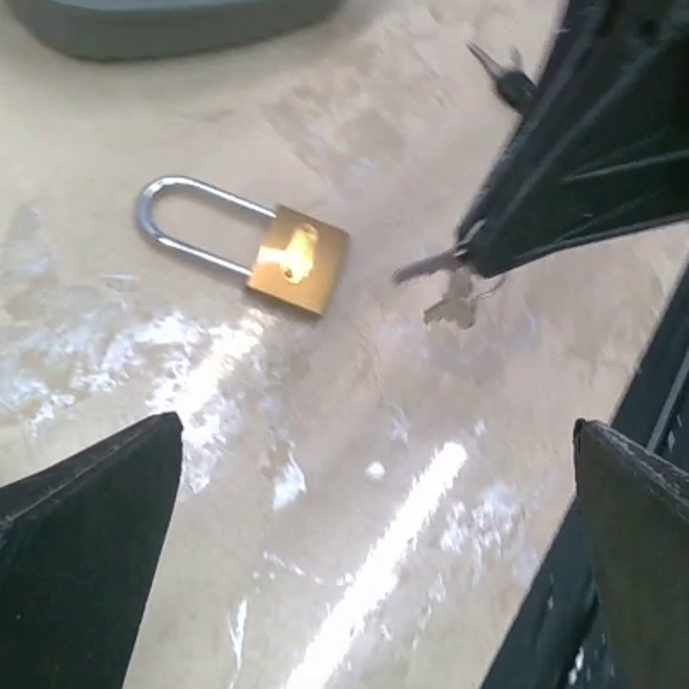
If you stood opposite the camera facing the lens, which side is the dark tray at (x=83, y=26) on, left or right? right
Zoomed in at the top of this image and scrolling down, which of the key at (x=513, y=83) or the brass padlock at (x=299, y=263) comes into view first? the key
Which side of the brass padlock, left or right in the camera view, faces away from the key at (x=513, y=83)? left
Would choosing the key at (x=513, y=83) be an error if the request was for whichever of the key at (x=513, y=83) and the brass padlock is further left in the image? yes
